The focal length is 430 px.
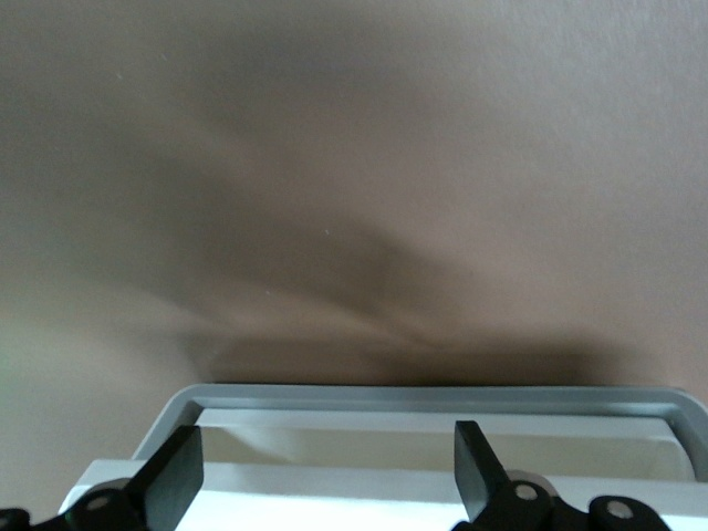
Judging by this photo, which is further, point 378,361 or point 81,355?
point 81,355

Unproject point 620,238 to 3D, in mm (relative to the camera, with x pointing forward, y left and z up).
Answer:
(176, -108, 13)

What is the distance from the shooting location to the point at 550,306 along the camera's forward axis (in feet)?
0.65

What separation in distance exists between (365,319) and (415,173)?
3.17 inches

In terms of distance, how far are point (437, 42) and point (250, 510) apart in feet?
0.64

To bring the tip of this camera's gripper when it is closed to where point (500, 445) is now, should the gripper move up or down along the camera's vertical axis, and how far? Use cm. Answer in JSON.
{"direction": "down", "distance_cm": 2.4}

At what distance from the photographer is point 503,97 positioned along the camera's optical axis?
0.15m

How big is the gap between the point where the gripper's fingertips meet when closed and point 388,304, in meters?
0.07

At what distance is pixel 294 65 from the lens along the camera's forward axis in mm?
159

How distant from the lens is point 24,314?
0.26 metres

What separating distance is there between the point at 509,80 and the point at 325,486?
168 mm

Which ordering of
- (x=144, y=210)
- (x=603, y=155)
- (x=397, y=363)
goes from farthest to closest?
1. (x=397, y=363)
2. (x=144, y=210)
3. (x=603, y=155)

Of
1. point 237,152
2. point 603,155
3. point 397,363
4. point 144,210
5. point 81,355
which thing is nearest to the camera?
point 603,155

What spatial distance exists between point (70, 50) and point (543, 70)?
0.18 m

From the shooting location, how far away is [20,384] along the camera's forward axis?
0.29 m

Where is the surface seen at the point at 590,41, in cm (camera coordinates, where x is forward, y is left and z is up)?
(14.1, -7.7, 7.6)

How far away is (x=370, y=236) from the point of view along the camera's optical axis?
19.3cm

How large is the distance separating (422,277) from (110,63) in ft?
0.52

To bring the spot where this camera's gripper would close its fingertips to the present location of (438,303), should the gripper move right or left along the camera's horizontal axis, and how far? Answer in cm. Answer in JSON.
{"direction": "right", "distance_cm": 4.9}

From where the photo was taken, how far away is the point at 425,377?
235mm

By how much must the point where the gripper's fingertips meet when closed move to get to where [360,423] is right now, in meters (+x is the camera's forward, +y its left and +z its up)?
(0.057, -0.012, -0.017)

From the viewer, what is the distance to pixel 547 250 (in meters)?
0.18

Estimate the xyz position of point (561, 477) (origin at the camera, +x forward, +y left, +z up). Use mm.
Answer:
(166, -79, -81)

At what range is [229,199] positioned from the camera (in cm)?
19.3

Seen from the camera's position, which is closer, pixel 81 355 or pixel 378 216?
pixel 378 216

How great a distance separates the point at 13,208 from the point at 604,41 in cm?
26.9

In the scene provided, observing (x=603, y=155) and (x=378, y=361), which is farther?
(x=378, y=361)
